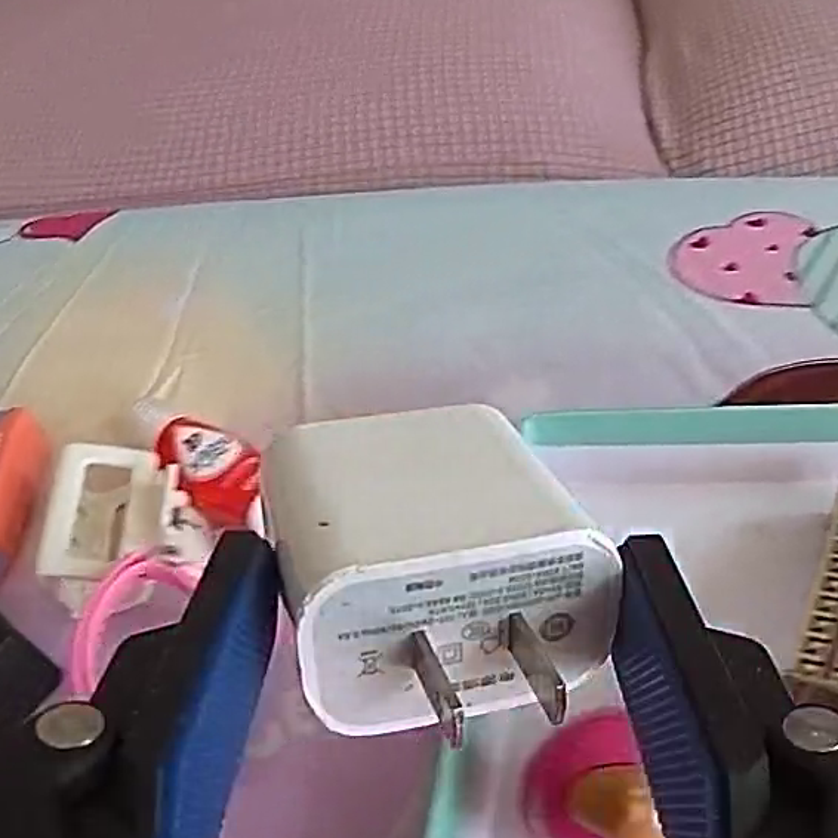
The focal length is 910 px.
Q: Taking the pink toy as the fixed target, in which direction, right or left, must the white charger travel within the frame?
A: right
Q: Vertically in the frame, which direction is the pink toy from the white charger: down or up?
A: down
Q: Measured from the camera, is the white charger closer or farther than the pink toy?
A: closer
